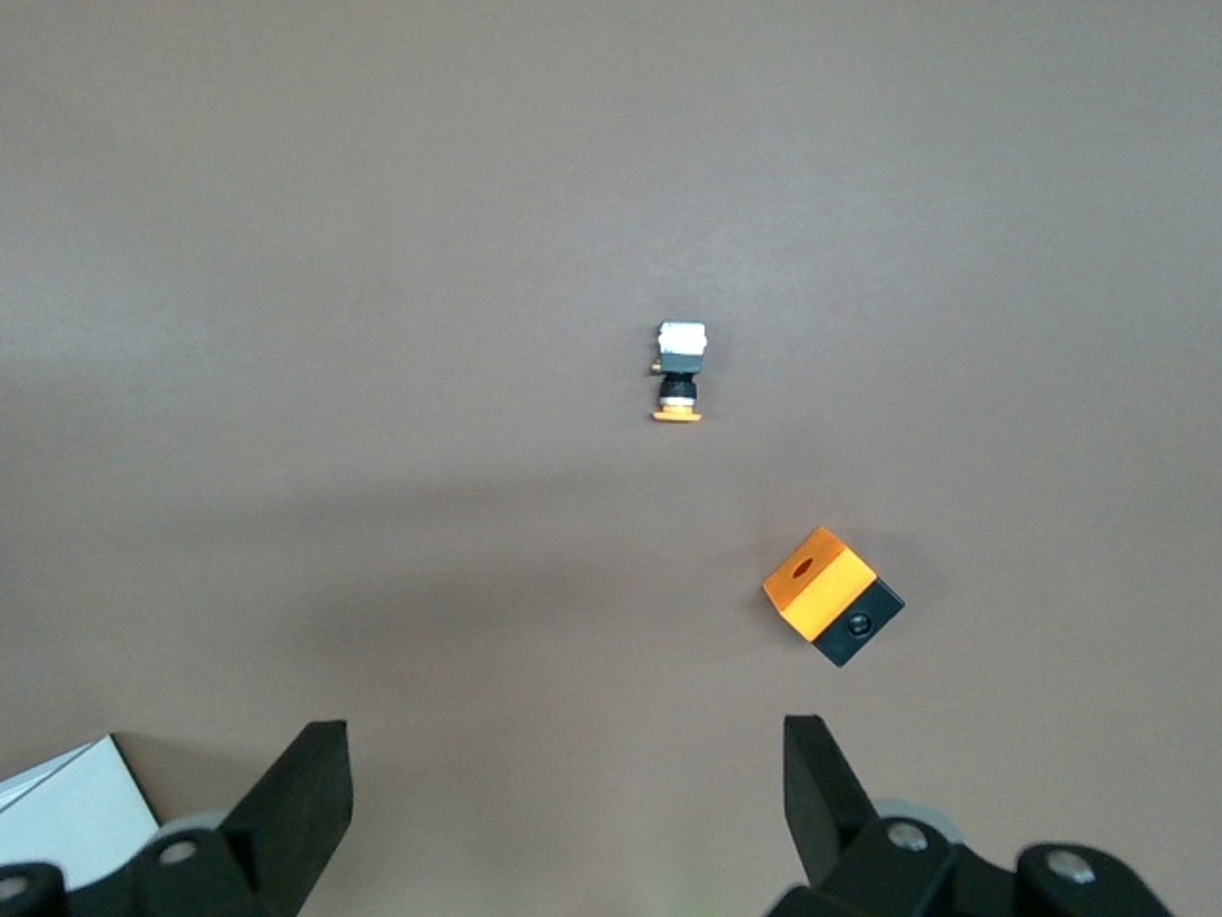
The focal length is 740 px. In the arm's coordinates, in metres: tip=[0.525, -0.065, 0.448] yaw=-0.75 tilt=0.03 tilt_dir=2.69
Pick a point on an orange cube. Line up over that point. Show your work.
Orange cube: at (833, 595)
Going straight down, the gripper lands at: (614, 464)
Offset right in the picture ≈ 0.164 m
Offset up in the picture ≈ -0.091 m
Picture right, in the arm's axes = (cos(yaw), sin(yaw)) = (cos(-0.75), sin(-0.75)) = (0.732, -0.682)
Picture up, in the arm's axes = (-sin(yaw), cos(yaw)) = (0.682, 0.732)
Move = offset right · picture right + offset up · picture up = 0.164 · (0.732, -0.682) + (-0.091) · (0.682, 0.732) = (0.058, -0.178) m
Goal = tip + move = (0.525, -0.065) + (0.058, -0.178) = (0.583, -0.243) m
Distance to move = √(0.058² + (-0.178)²) = 0.187 m
Already lined up (within 0.02 m)? 0.187 ≥ 0.02, so no
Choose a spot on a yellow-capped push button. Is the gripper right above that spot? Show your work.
Yellow-capped push button: at (678, 369)
Going straight down, the gripper lands at: (614, 464)
Offset right in the picture ≈ 0.051 m
Offset up in the picture ≈ 0.077 m
Picture right, in the arm's axes = (cos(yaw), sin(yaw)) = (cos(-0.75), sin(-0.75)) = (0.732, -0.682)
Picture up, in the arm's axes = (-sin(yaw), cos(yaw)) = (0.682, 0.732)
Move = offset right · picture right + offset up · picture up = 0.051 · (0.732, -0.682) + 0.077 · (0.682, 0.732) = (0.090, 0.022) m
Goal = tip + move = (0.525, -0.065) + (0.090, 0.022) = (0.615, -0.043) m
Distance to move = √(0.090² + 0.022²) = 0.093 m
Lined up (within 0.02 m)? 0.093 ≥ 0.02, so no
